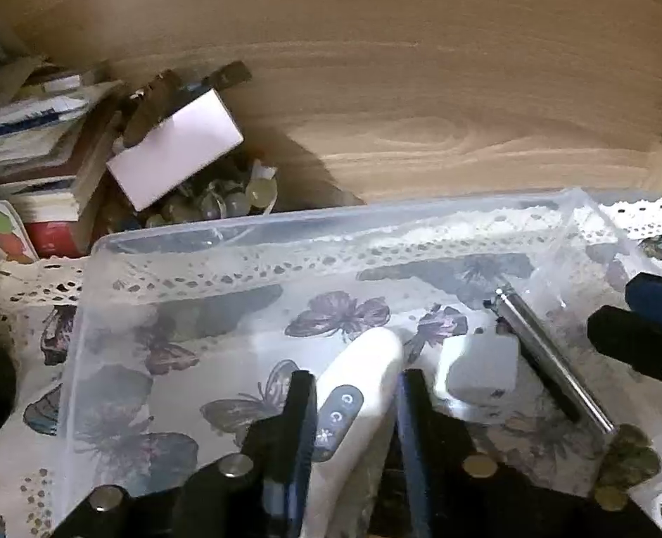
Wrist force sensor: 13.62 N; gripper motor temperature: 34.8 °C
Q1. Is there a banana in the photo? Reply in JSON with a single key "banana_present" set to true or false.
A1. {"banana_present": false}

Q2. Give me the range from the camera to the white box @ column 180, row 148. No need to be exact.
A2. roughly 8 inches

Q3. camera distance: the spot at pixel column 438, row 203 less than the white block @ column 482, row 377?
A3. no

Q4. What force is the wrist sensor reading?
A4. The wrist force sensor reads 13.62 N.

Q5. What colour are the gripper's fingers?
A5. The gripper's fingers are black.

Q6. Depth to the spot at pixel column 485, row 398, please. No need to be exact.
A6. roughly 7 inches

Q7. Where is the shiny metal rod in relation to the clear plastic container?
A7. The shiny metal rod is inside the clear plastic container.

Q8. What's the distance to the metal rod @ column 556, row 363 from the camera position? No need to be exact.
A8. roughly 8 inches

